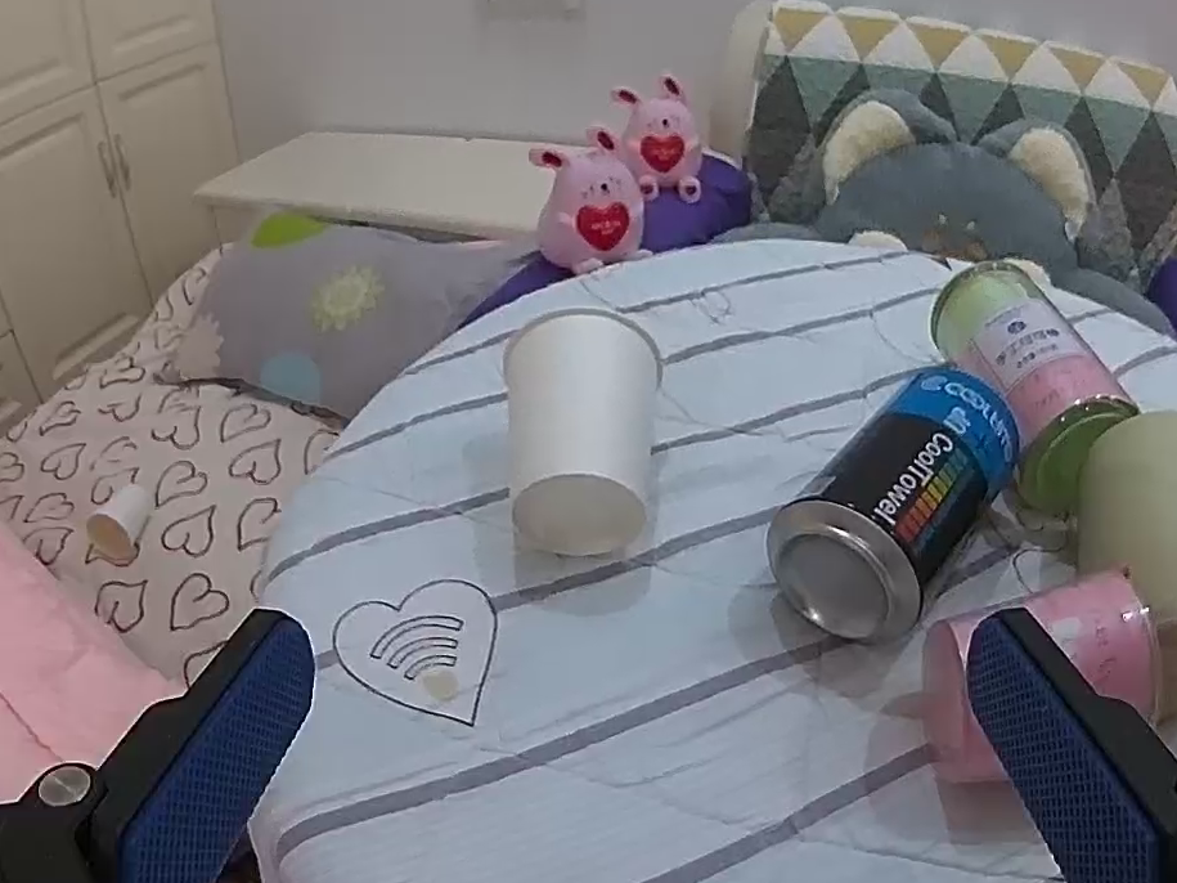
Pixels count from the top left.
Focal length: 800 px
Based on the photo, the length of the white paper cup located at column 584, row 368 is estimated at 10.3 centimetres.
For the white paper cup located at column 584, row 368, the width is 5.6 centimetres.
